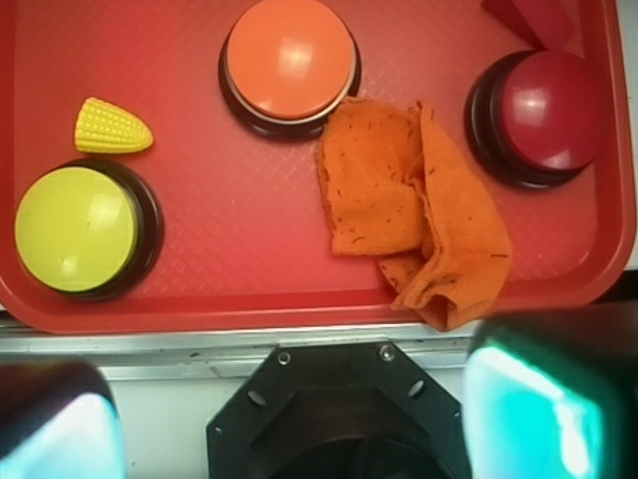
1. Estimate the camera's range to the spot at (589, 161).
around 272 mm
2. What's the z-distance of the spot at (590, 195) from the camera?
around 302 mm
3. Depth of the spot at (483, 131) from the viewer?
around 280 mm
4. Let me know whether the spot at (171, 34) is farther from the camera than 170 mm.
yes
5. How much is the distance from the spot at (530, 119) to the spot at (589, 161)?
around 45 mm
